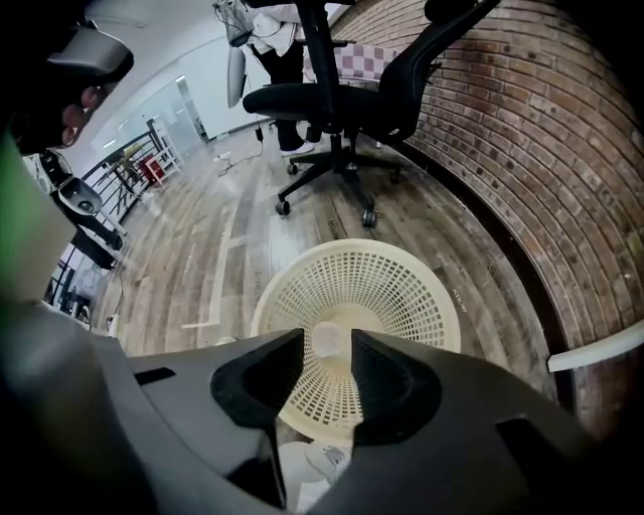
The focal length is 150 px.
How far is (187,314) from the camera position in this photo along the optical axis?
0.443 meters

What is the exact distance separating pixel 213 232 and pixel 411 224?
0.922m

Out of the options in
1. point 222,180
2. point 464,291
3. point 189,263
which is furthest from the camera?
point 222,180

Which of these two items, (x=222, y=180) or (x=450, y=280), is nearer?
(x=450, y=280)

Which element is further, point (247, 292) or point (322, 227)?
point (322, 227)

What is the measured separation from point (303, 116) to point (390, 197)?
514 mm

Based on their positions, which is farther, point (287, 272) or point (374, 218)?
point (374, 218)

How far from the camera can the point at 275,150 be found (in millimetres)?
1226

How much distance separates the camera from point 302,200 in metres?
0.717

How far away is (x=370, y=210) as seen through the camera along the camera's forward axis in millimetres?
541

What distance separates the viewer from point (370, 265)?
252 mm

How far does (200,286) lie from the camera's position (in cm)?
50.5

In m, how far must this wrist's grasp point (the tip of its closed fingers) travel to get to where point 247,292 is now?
0.457

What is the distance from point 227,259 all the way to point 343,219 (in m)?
0.507

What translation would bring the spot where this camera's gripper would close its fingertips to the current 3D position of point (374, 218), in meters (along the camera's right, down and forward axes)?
(0.200, -0.194, 0.445)

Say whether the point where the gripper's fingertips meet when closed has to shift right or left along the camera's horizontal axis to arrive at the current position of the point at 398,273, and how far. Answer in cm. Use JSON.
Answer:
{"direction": "right", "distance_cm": 12.9}

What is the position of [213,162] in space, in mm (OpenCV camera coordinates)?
(-1301, -1104, 1389)

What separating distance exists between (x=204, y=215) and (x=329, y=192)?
2.477ft

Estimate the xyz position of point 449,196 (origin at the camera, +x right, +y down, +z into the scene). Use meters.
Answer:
(0.680, -0.323, 0.657)

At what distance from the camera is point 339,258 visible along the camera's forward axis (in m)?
0.255

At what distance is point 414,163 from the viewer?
876mm

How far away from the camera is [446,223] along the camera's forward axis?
55.6 centimetres

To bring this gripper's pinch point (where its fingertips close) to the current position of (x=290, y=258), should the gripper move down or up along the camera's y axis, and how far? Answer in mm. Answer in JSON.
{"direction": "up", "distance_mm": 45}

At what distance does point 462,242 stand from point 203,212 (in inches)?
54.00

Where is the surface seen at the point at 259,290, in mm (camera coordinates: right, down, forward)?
(-218, 115, 479)

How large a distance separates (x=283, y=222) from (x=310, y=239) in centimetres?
16.6

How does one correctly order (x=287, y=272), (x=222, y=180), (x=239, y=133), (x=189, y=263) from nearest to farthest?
(x=287, y=272), (x=189, y=263), (x=222, y=180), (x=239, y=133)
